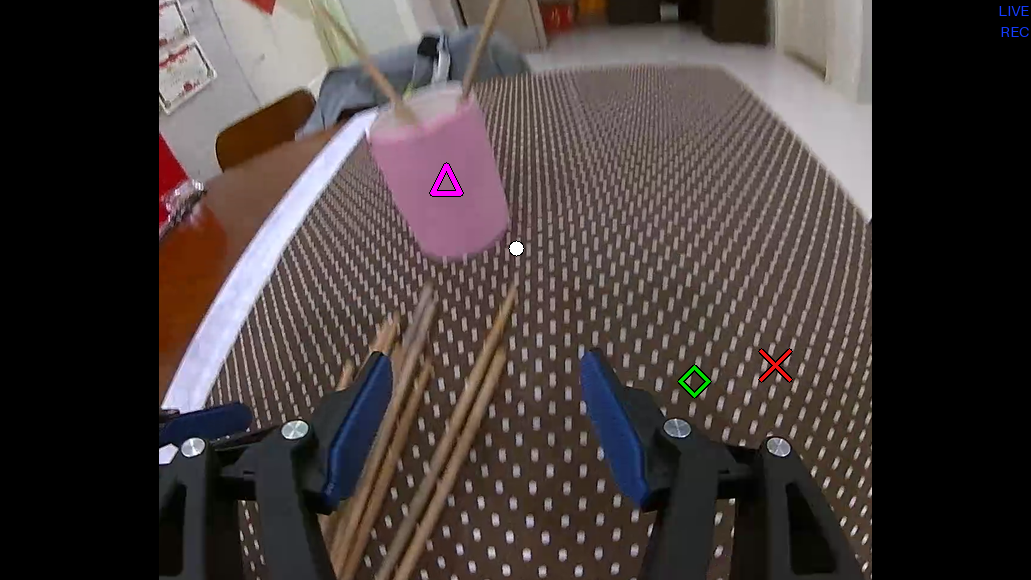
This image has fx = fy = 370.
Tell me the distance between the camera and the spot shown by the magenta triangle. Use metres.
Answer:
0.236
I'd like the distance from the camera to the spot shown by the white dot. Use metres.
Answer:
0.274
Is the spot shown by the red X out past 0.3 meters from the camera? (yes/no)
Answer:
no
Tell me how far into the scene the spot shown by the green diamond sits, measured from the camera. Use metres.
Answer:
0.180
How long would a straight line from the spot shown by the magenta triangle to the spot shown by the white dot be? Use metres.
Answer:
0.073
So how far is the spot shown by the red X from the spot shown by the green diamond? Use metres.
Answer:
0.052
